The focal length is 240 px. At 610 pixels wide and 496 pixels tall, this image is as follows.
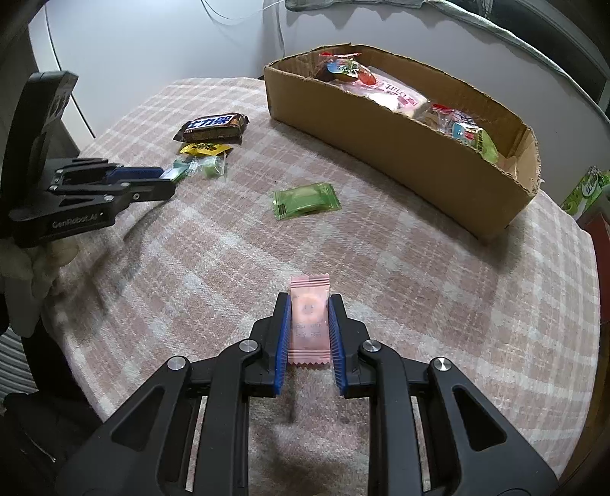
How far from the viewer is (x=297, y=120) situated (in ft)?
0.678

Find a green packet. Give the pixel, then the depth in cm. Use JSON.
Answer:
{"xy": [305, 200], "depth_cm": 16.4}

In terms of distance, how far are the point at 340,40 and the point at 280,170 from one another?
0.608 metres

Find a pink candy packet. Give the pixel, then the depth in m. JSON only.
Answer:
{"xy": [309, 321], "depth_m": 0.115}

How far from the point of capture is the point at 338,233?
15.6cm

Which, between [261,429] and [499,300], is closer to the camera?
[261,429]

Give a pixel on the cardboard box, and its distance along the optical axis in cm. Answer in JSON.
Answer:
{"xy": [400, 153], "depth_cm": 15.1}

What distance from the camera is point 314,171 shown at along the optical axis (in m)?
0.186

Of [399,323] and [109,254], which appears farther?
[109,254]

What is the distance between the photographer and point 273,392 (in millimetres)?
62

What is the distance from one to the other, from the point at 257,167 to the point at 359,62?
0.230m

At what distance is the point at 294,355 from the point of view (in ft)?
0.358

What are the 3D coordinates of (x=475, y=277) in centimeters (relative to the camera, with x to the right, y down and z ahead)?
(12.0, 2.6, 13.3)

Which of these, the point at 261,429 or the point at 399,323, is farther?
the point at 399,323

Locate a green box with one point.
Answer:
(587, 191)

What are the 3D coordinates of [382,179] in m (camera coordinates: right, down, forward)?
(0.063, -0.051, 0.180)

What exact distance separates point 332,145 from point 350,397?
0.197 meters

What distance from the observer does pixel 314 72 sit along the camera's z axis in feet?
0.761

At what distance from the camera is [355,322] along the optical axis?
0.297 ft

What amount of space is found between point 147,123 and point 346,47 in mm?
310

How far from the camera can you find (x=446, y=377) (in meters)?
0.055
